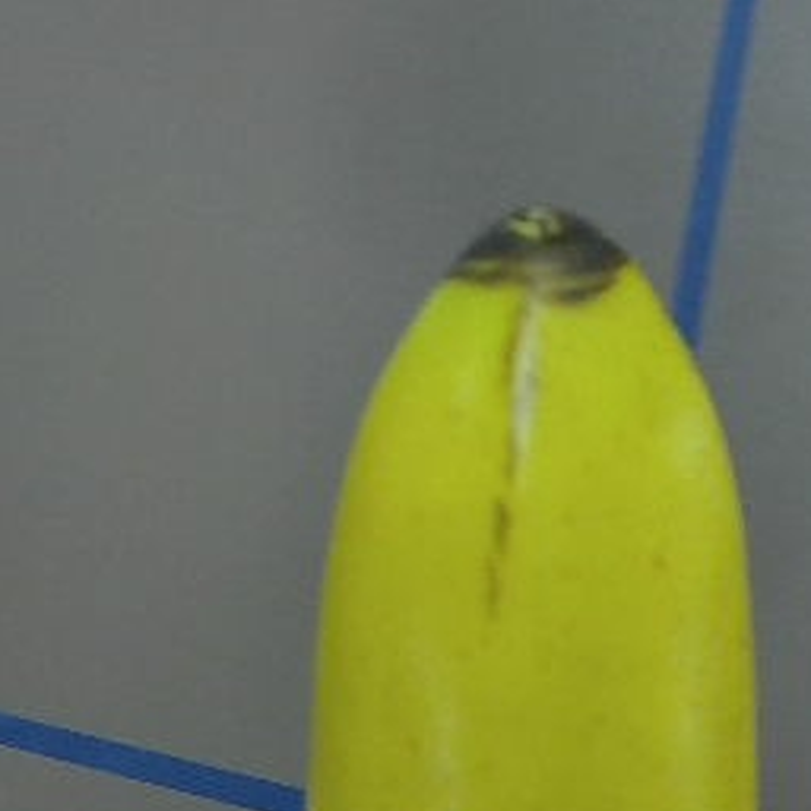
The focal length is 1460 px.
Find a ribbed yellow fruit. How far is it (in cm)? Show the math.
Position in the image: (536, 695)
Endpoints: (321, 635), (749, 635)
Apparent size = 749 − 321 = 428 px
True size ≈ 3.7 cm
Depth = focal length × true size / apparent size = 1460 × 3.7 / 428 = 12.6 cm
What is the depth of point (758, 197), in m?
0.494
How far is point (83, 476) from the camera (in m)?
0.532
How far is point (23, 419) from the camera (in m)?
0.541
